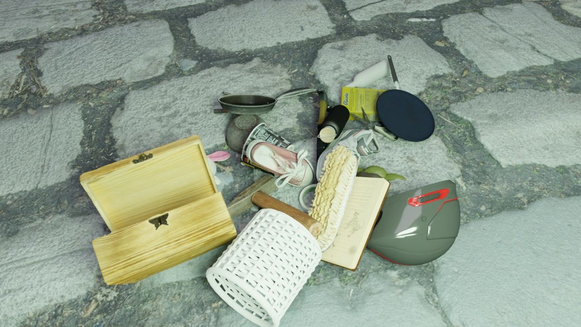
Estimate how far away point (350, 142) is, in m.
1.10
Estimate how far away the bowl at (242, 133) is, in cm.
129.1
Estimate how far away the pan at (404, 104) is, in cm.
132.9
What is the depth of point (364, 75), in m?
1.41
